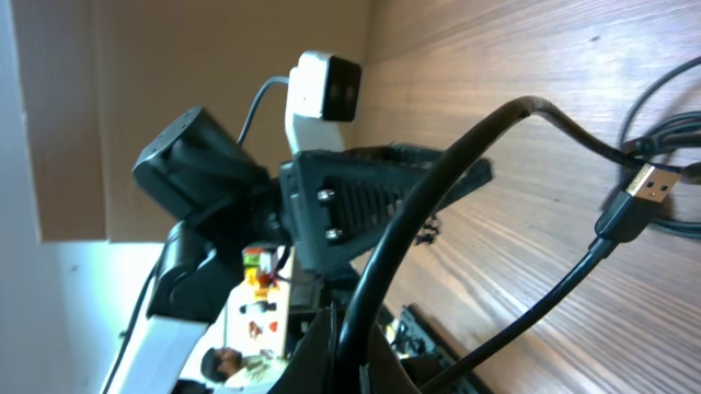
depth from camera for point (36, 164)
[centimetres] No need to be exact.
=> The depth is 79 centimetres.
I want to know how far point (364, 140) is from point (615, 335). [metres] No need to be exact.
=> ~0.67 metres
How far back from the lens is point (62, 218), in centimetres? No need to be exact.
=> The depth is 84 centimetres.
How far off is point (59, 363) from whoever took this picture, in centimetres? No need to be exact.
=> The camera is 240 centimetres from point (59, 363).
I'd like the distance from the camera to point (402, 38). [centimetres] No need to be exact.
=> 73 centimetres from the camera.
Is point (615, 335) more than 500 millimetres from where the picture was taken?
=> no
